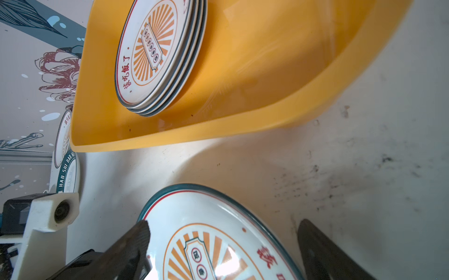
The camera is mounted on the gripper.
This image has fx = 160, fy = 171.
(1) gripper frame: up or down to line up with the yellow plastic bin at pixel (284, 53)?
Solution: up
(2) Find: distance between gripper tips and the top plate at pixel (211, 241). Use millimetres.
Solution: about 46 millimetres
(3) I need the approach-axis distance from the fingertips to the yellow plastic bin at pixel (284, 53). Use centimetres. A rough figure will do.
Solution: about 8 centimetres
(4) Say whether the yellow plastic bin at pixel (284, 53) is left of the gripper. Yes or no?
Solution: no
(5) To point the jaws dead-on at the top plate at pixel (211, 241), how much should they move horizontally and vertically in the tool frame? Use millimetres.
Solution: 9 millimetres left and 42 millimetres down
